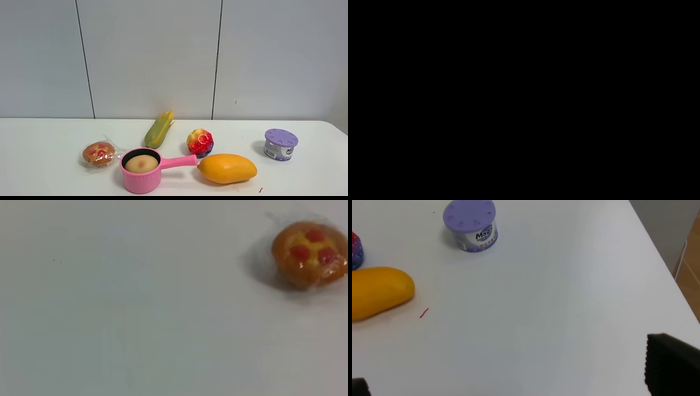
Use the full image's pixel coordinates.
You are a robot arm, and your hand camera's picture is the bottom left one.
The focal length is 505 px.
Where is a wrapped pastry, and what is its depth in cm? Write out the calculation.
Position in the image: (314, 255)
Edge pixels: (277, 266), (347, 240)
Size in the image = sqrt((347 - 277)**2 + (266 - 240)**2) = 75 px
Real size ~ 6.8 cm
Depth = focal length * real size / size in the image = 505 * 6.8 / 75 = 45.8 cm
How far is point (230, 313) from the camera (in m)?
0.437
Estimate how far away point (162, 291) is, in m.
0.459
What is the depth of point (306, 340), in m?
0.414
